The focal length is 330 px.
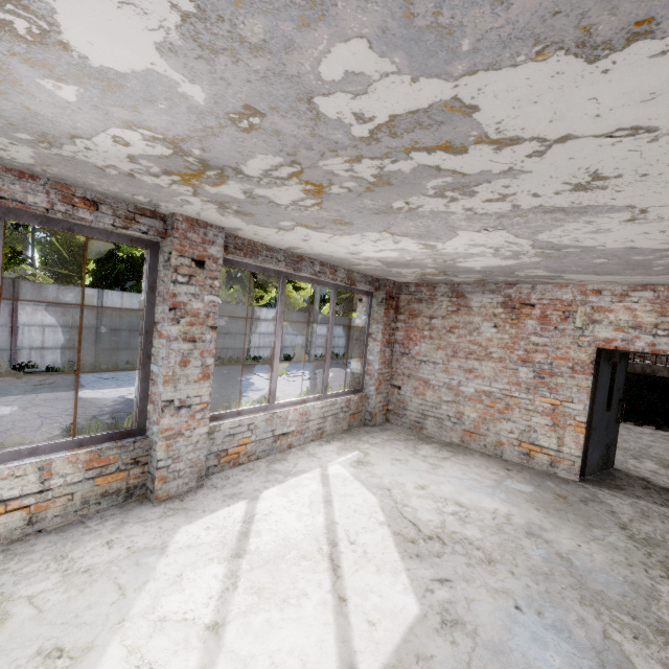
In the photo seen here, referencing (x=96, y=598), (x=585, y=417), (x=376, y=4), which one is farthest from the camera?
(x=585, y=417)

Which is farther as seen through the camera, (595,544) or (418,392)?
(418,392)

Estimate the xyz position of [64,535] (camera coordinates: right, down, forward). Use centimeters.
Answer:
(-250, 186, 310)

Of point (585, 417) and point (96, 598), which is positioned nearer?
point (96, 598)

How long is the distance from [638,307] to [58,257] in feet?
69.3

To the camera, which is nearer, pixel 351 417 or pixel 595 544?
pixel 595 544

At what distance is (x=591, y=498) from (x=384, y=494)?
3161 mm

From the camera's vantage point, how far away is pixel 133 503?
3.69 metres

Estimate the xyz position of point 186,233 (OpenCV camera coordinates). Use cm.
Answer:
(-162, -110, 366)

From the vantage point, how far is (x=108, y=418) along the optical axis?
9.49 metres

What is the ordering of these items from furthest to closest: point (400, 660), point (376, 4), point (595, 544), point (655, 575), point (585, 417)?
point (585, 417) → point (595, 544) → point (655, 575) → point (400, 660) → point (376, 4)

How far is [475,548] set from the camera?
3.50 metres

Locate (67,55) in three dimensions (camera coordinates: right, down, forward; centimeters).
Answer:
(-109, -114, 137)

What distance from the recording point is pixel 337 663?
86.4 inches

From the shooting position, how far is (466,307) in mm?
6621

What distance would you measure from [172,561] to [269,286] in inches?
874

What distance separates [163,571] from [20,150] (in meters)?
3.40

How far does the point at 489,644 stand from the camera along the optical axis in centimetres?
243

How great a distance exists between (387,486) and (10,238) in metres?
19.0

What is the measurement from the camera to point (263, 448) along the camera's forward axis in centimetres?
514

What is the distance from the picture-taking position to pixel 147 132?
192cm

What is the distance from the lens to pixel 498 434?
20.4 ft

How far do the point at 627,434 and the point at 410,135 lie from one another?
35.3 feet
